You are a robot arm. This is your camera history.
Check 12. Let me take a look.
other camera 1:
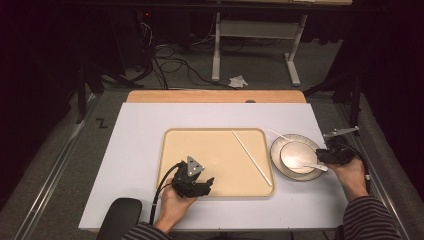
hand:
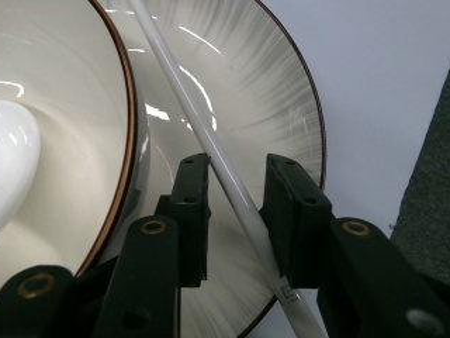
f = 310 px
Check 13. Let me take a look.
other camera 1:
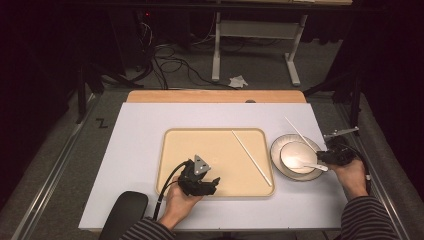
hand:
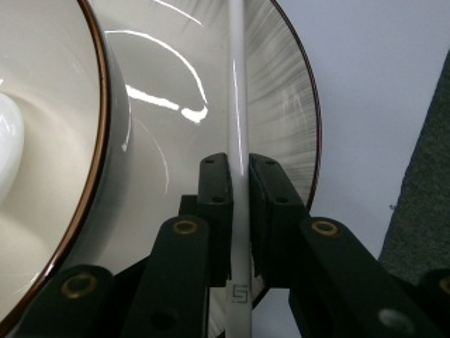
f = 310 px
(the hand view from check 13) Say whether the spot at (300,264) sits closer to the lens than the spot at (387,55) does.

Yes

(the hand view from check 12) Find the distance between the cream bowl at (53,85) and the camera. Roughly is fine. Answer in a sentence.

Its depth is about 7 inches.

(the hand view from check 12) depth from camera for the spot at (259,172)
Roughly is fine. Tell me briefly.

7 inches, roughly.

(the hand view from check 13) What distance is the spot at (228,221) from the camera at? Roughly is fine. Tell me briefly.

Close to 3 inches.

